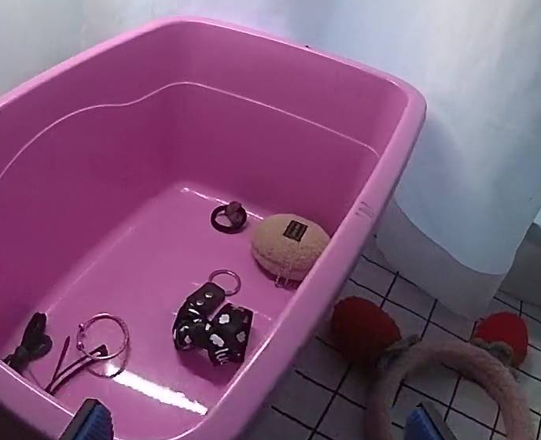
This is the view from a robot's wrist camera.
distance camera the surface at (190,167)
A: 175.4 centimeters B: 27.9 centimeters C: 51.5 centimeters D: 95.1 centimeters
C
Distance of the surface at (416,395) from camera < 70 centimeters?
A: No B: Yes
B
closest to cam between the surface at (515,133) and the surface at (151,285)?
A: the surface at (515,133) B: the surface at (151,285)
A
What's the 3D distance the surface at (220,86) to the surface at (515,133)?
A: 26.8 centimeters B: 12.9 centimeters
A
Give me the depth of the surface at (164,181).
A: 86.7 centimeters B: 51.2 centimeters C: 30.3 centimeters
B
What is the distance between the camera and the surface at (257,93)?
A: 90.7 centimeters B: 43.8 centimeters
B
